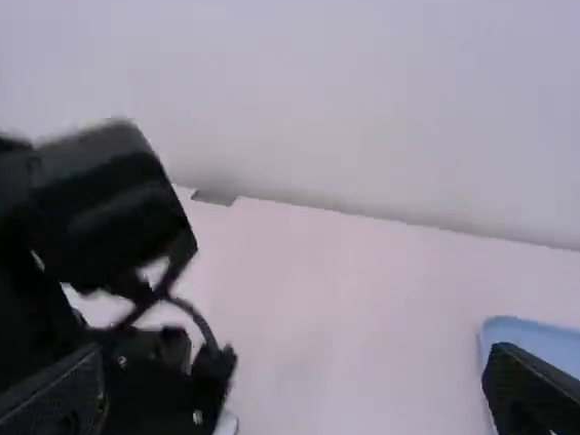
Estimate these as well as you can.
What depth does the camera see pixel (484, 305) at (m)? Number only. 0.456
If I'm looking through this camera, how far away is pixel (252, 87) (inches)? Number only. 21.3
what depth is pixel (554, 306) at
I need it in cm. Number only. 45.8
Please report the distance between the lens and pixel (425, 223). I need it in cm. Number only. 59.1
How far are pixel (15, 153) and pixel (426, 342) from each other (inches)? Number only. 15.2
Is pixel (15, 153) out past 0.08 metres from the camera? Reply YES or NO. YES.
